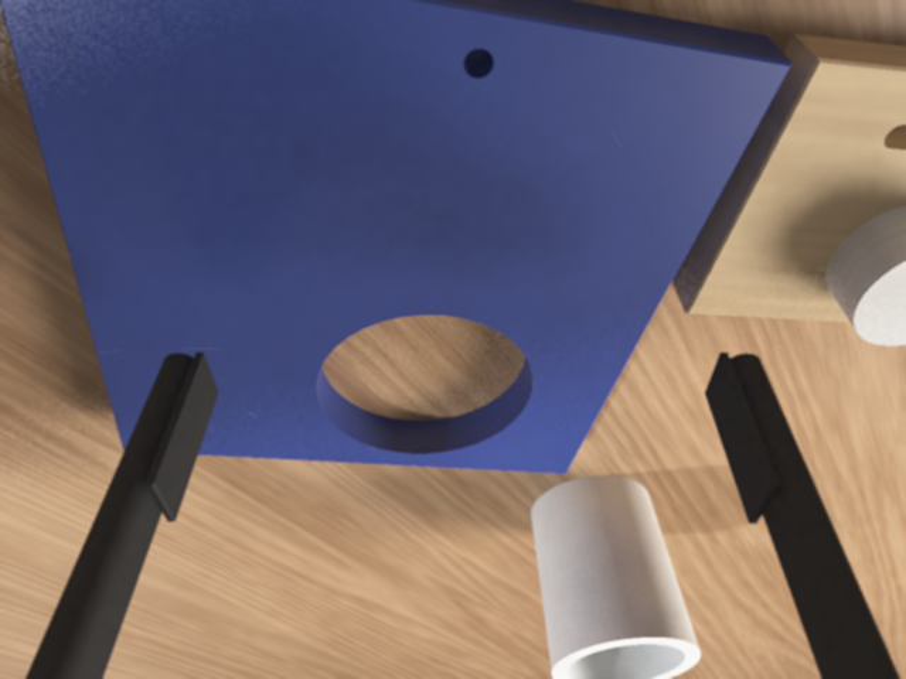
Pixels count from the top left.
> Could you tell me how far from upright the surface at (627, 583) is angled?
1°
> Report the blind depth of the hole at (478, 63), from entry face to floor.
4 mm
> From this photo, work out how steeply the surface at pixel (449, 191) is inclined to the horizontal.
0°
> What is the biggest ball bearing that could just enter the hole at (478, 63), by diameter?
5 mm
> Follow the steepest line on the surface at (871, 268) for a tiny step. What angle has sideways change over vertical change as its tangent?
0°
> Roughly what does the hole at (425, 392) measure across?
52 mm
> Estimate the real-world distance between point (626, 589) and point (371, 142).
143 mm
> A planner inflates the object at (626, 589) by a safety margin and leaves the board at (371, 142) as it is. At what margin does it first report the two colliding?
22 mm
